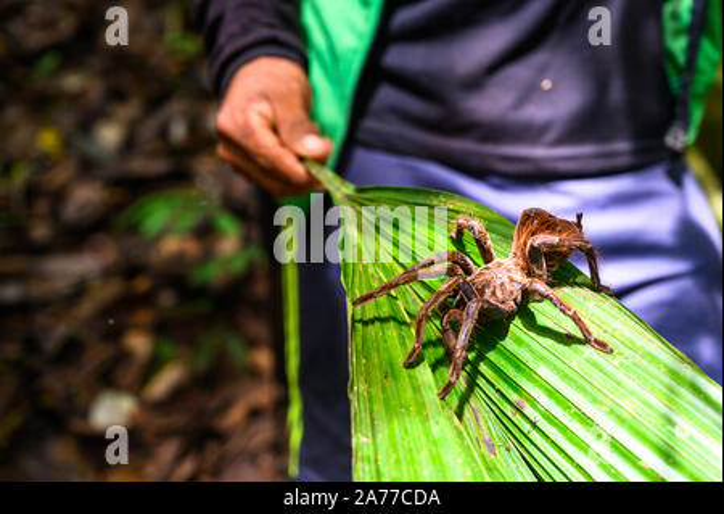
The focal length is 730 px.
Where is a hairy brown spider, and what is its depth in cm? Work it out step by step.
Position in the image: (497, 281)
Endpoints: (353, 303), (588, 242)
Size in the image = √((588 − 353)² + (303 − 242)²) = 243 px
True size ≈ 16.0 cm
Depth = focal length × true size ÷ size in the image = 730 × 16.0 ÷ 243 = 48.1 cm
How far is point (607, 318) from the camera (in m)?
0.423
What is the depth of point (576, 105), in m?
0.615
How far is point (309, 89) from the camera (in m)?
0.693
